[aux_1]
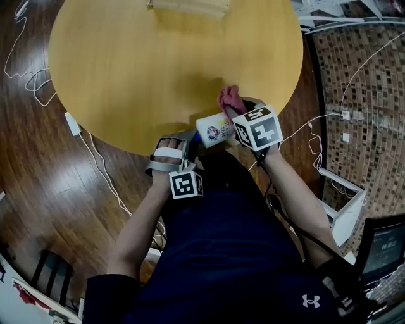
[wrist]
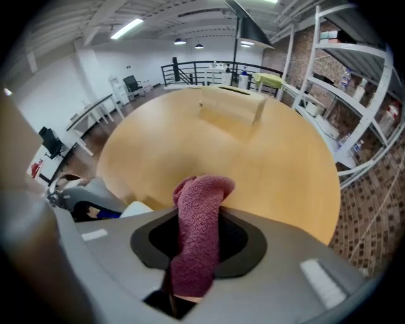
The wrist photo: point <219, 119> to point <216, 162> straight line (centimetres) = 18.2
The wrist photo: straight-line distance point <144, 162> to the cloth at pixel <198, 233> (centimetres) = 22.6
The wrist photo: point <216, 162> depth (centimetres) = 21.9
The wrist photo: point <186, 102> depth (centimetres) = 43.4
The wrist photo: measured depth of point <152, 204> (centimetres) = 16.9
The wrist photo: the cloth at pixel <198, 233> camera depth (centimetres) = 6.9
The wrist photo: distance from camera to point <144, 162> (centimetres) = 23.2
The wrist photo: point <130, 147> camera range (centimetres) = 26.9
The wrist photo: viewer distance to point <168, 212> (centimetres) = 8.0
